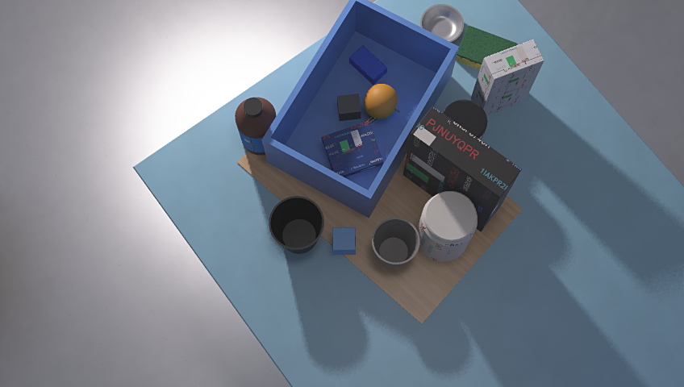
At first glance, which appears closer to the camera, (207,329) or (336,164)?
(336,164)

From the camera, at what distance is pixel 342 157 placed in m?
1.615

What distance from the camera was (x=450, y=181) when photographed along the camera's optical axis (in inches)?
59.11

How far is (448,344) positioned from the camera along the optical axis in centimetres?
156.6

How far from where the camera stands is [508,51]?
1.523 m

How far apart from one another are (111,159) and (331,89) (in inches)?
41.97

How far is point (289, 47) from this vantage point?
2652 millimetres

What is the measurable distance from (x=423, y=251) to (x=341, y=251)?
13.6 centimetres

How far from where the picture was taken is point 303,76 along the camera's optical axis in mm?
1568

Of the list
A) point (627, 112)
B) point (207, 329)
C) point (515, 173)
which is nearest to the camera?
point (515, 173)

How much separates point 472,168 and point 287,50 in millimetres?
1323

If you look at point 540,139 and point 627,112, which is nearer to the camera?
point 540,139

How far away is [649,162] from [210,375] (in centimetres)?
125.1

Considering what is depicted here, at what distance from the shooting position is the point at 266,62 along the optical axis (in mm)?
2641

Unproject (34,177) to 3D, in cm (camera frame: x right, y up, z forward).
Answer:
(-81.9, 4.2, 255.2)

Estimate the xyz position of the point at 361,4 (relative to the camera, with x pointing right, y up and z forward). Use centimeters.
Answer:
(3.3, 31.7, 160.7)

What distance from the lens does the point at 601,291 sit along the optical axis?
1.589 metres
